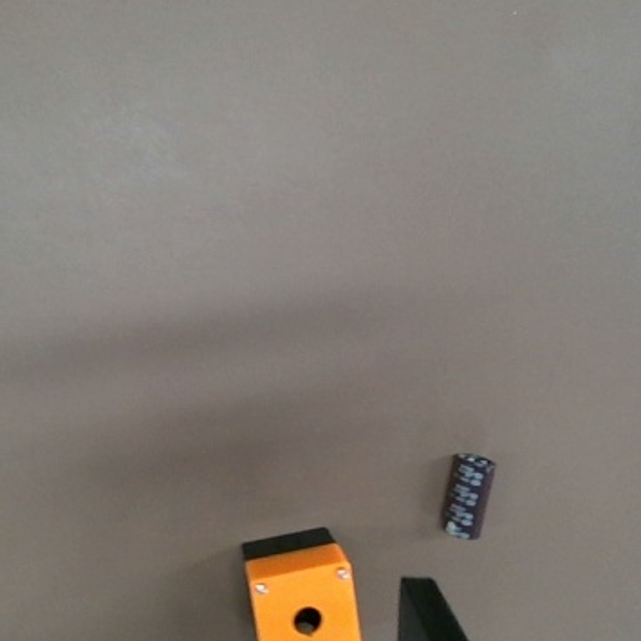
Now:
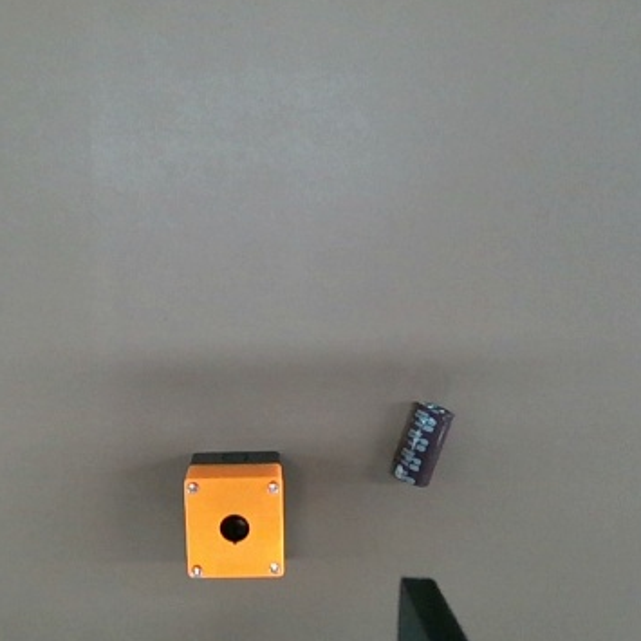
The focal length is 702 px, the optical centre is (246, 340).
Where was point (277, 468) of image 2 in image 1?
[337, 550]
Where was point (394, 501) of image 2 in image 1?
[448, 556]
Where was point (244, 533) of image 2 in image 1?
[318, 624]
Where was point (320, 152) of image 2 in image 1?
[334, 223]
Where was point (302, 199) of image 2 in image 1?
[321, 272]
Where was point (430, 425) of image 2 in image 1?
[477, 479]
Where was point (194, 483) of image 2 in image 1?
[261, 583]
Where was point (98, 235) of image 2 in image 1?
[115, 338]
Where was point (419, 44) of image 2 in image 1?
[418, 104]
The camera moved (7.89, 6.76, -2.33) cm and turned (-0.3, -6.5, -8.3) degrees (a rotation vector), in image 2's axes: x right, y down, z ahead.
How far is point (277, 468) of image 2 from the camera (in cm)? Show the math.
Same point in image 1: (337, 550)
Lens distortion: small
Without the rotation = (337, 550) rotated by (0.3, 6.5, 8.3) degrees = (387, 567)
Disparity in x = 387 - 277 = 110 px
Pixels from centre = 387 - 246 = 141 px
Depth = (focal length * move right - pixels from centre * move ahead) / disparity = (702 * 7.89 - 141 * (-2.33)) / 110 = (5538.78 - (-328.53)) / 110 = 5867.31 / 110 = 53.3 cm
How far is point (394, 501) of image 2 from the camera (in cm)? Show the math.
Same point in image 1: (448, 556)
Lens distortion: small
Without the rotation = (448, 556) rotated by (0.3, 6.5, 8.3) degrees = (502, 594)
Disparity in x = 502 - 394 = 108 px
Pixels from centre = 502 - 246 = 256 px
Depth = (focal length * move right - pixels from centre * move ahead) / disparity = (702 * 7.89 - 256 * (-2.33)) / 108 = (5538.78 - (-596.48)) / 108 = 6135.26 / 108 = 56.8 cm
